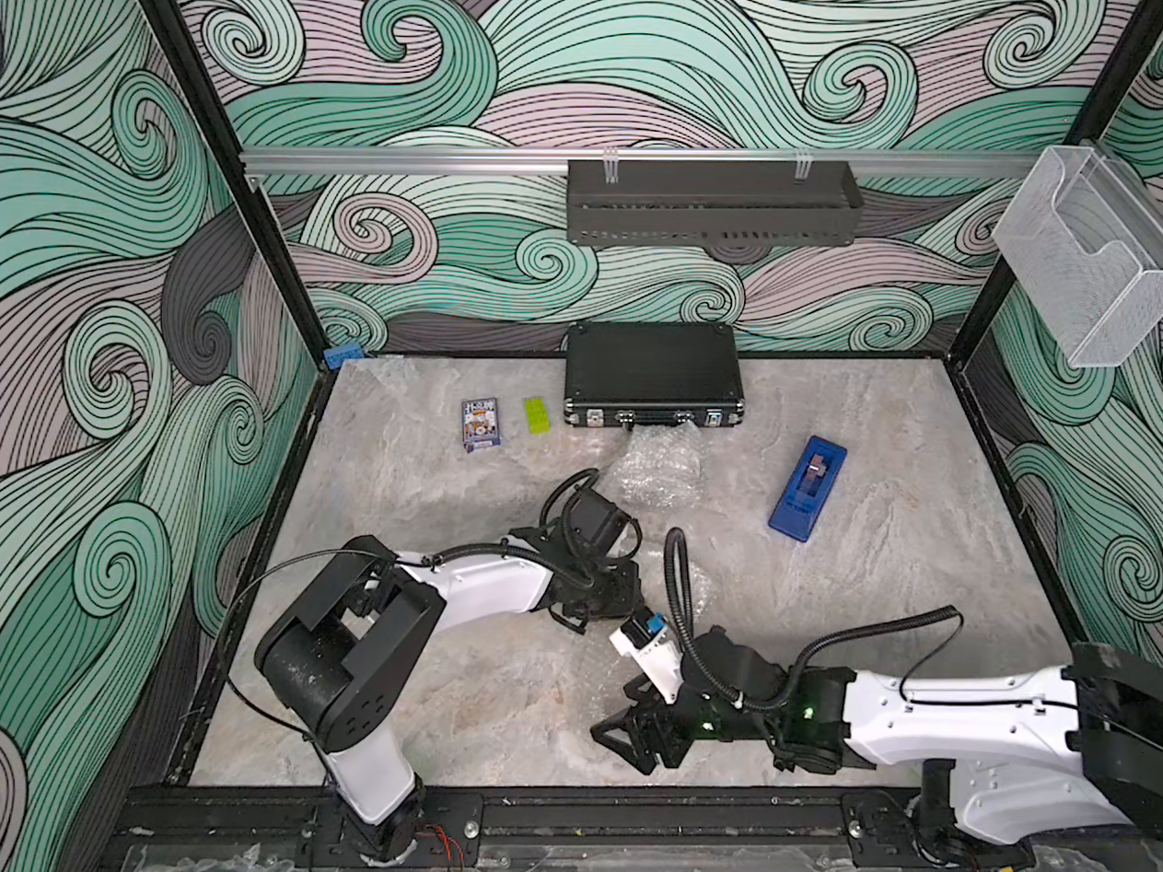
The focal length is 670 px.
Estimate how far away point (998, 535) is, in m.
0.998
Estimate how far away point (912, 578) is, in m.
0.953
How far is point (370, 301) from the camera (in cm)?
119.3
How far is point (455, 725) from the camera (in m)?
0.827
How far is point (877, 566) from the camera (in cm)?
96.8
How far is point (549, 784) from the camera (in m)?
0.784
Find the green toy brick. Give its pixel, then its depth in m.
(538, 413), 1.139 m
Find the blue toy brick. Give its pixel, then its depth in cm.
(335, 356), 124.6 cm
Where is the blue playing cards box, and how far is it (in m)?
(480, 418), 1.120 m
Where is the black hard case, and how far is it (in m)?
(631, 374), 1.146 m
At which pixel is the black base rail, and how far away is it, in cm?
(171, 830), 76.4 cm
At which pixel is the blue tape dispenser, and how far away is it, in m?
(815, 475), 0.998 m
